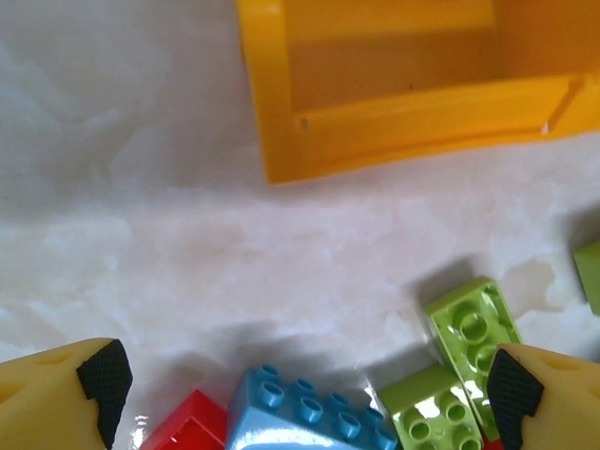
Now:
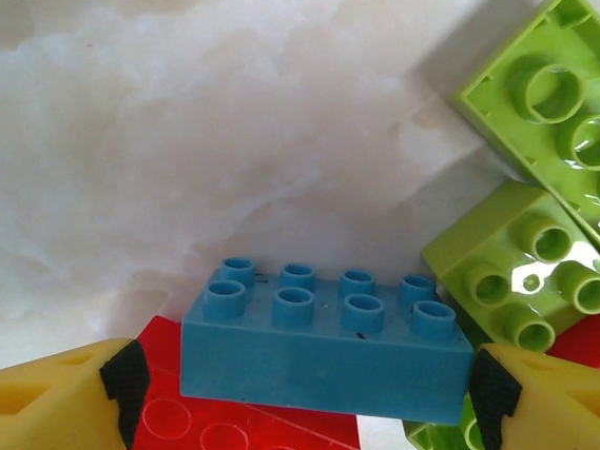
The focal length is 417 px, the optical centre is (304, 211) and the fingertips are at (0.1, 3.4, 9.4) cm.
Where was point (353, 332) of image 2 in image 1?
[342, 436]
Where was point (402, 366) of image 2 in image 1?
out of view
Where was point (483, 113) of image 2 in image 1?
[437, 326]
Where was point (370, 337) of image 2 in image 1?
[351, 443]
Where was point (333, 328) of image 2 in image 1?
[329, 430]
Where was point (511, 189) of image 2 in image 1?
[439, 371]
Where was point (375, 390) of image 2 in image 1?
out of view
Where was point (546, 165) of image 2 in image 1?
[461, 364]
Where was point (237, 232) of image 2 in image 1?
[272, 347]
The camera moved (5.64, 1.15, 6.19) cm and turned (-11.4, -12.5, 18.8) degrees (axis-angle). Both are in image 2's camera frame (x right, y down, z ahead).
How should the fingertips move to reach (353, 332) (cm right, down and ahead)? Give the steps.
Same point in image 1: (342, 436)
Lens distortion: small
Corrected for the turn = (342, 436) rotated by (11.4, 12.5, -18.8) degrees = (486, 311)
Shift in x = 486 - 353 = 133 px
Pixels from centre = 486 - 304 = 182 px
Depth = (focal length · move right - pixels from centre · move ahead) / shift = (417 · 5.64 - 182 · 6.19) / 133 = (2351.88 - 1126.58) / 133 = 1225.3 / 133 = 9.2 cm
Right of the camera = (x - centre x) · depth / focal length = (353 - 304) · 9.2 / 417 = 1.1 cm
Down from the camera = (y - centre y) · depth / focal length = (332 - 211) · 9.2 / 417 = 2.7 cm
Offset = (right, down, depth) - fingertips = (1.1, 2.7, 9.2) - (0.1, 3.4, 9.4) = (1.0, -0.7, -0.2) cm
Would closing now pinch that exact spot? yes
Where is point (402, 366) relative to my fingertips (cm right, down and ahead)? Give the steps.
Same point in image 1: out of view, so can't triangulate
Depth by eye ≈ 8.9 cm
Right of the camera = (x - centre x) · depth / focal length = (402 - 304) · 8.9 / 417 = 2.1 cm
Down from the camera = (y - centre y) · depth / focal length = (366 - 211) · 8.9 / 417 = 3.3 cm
Offset = (right, down, depth) - fingertips = (2.1, 3.3, 8.9) - (0.1, 3.4, 9.4) = (2.0, -0.1, -0.5) cm
Would closing now pinch that exact spot? maybe
